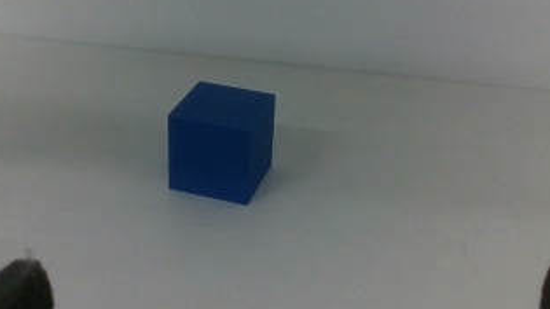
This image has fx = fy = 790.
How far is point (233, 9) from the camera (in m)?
0.635
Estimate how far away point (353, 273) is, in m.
0.409
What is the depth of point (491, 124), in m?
0.568
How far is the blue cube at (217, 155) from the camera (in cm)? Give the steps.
True size ≈ 6.9 cm
Endpoints: (210, 197), (229, 85)
Size in pixels = √((229 − 210)² + (197 − 85)²) = 114 px
Depth = focal length × true size ÷ size in pixels = 790 × 6.9 ÷ 114 = 47.8 cm
